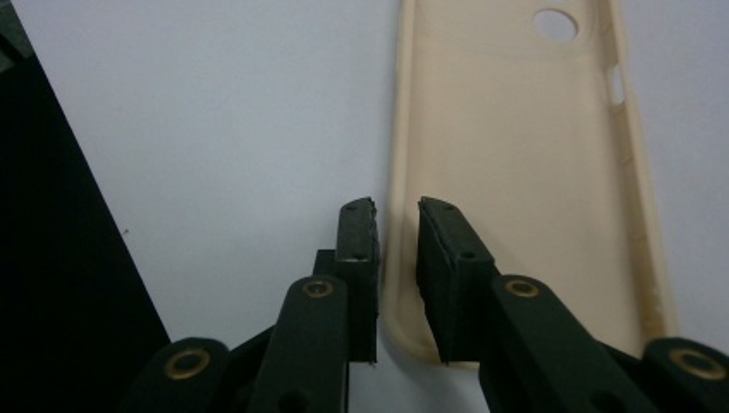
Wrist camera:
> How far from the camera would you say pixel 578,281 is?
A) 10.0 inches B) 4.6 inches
B
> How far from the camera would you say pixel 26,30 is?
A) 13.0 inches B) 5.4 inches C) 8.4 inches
B
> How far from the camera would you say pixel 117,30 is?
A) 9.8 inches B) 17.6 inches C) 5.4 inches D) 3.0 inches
C
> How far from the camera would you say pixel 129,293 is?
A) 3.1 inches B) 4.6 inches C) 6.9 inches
B
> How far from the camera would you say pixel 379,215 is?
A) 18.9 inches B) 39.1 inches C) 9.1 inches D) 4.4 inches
D
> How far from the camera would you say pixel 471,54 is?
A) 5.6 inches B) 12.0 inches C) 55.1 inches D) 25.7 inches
A
